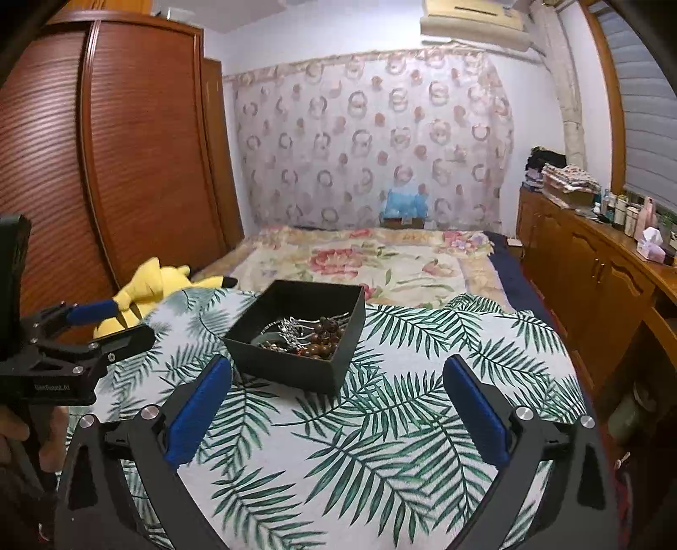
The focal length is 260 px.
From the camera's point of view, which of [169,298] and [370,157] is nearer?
[169,298]

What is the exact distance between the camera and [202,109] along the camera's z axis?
40.66 inches

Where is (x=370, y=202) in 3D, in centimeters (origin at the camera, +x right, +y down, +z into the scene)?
(27.1, -67.5, 204.9)

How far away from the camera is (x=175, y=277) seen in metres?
0.725

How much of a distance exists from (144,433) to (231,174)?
2529mm

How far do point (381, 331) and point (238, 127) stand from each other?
239.0cm

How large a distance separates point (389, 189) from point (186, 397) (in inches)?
83.14

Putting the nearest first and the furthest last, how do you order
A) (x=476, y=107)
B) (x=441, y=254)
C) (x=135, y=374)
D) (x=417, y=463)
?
(x=417, y=463) → (x=135, y=374) → (x=441, y=254) → (x=476, y=107)

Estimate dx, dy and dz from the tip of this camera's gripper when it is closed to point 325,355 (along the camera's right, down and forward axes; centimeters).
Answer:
(-1.4, 4.0, 14.8)

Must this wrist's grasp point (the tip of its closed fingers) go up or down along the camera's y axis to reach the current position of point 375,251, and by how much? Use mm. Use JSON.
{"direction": "up", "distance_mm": 200}

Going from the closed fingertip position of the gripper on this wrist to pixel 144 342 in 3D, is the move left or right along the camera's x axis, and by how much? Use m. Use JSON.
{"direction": "left", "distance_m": 0.129}

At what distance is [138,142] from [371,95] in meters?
1.643

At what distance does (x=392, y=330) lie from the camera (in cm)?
32.7

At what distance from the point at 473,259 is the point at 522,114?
1475 mm

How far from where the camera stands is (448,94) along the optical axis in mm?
1434

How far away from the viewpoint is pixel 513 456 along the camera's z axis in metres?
0.046

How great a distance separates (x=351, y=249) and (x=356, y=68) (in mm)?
1522

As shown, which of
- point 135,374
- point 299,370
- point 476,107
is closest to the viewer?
point 299,370

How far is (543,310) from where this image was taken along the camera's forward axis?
2.293 ft

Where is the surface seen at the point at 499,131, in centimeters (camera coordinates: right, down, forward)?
(123.4, -117.3, 144.7)

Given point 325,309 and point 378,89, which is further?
point 378,89

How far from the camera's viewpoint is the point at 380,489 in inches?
6.31

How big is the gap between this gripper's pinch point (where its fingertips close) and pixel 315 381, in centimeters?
12.9

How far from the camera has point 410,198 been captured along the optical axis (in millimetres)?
1914

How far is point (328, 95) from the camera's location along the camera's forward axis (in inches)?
65.57

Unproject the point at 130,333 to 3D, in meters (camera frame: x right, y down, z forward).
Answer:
(-0.132, 0.030, 0.126)

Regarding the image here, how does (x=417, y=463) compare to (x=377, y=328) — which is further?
(x=377, y=328)
